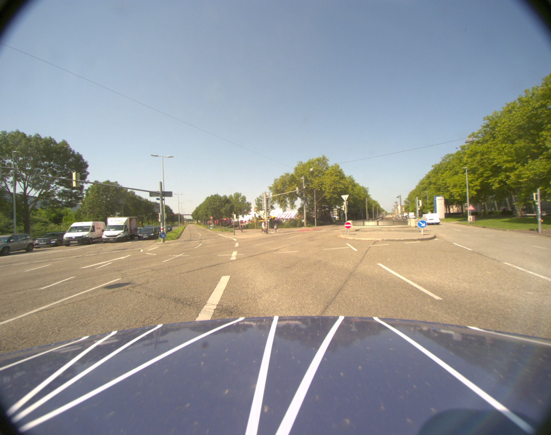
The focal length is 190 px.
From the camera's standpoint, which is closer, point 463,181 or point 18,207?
point 18,207

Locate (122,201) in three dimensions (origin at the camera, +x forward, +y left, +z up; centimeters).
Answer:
(4701, 3743, 448)

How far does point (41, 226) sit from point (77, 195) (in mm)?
12825

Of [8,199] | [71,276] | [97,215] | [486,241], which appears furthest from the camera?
[97,215]

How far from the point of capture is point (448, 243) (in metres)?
12.5

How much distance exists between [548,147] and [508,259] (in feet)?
59.8

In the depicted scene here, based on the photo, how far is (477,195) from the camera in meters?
34.8

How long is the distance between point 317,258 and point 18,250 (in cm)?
2421

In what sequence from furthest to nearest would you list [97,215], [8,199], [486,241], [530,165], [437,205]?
[437,205] → [97,215] → [8,199] → [530,165] → [486,241]

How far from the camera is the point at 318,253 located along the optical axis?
395 inches

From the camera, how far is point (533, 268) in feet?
21.1

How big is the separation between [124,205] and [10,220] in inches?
914

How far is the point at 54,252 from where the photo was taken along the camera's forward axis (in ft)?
52.6

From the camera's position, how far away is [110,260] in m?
11.3

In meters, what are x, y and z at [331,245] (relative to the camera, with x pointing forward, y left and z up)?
(13.41, -3.80, -1.75)

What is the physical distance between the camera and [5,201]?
21.6 m

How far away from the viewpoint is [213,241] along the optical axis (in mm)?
20612

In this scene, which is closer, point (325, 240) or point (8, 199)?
point (325, 240)

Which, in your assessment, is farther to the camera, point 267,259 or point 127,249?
point 127,249

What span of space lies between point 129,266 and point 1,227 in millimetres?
33394

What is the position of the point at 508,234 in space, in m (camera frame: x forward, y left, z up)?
(16.19, -19.39, -1.25)

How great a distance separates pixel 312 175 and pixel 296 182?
4.62 metres

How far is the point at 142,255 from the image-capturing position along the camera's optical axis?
12.8 meters
